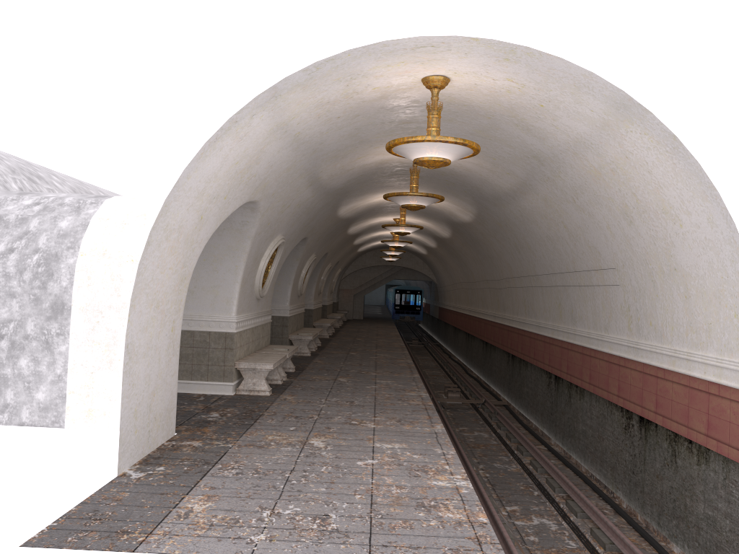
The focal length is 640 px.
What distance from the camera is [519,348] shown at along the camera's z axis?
1502 centimetres

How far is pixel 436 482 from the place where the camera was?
5.84m

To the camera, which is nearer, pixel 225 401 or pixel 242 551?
pixel 242 551

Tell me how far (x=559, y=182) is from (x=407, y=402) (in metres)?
4.01

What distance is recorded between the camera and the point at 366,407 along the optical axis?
944 cm

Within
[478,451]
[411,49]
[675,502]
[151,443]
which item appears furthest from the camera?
[478,451]

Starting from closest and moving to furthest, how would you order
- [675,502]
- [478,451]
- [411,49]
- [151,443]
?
[411,49], [151,443], [675,502], [478,451]

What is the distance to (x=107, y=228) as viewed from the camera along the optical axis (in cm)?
763

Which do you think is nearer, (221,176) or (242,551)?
(242,551)

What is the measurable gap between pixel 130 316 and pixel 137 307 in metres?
0.15

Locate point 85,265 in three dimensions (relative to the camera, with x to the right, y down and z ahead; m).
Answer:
(-3.27, -0.14, 7.38)

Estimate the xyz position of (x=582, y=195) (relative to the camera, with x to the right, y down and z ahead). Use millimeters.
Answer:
(2814, -1075, 8473)

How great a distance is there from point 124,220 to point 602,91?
551 centimetres

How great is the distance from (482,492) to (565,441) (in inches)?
153

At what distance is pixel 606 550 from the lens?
7.03 metres

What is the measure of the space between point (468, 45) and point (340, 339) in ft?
54.2

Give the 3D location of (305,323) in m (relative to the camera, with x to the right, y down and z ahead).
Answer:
(-2.19, 1.60, 21.97)

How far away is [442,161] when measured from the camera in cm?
665

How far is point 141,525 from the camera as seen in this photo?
4.52 meters

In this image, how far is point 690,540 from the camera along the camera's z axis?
22.7 ft

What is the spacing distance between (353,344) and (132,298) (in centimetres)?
1450

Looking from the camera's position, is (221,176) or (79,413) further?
(79,413)

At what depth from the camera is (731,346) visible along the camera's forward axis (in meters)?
6.06
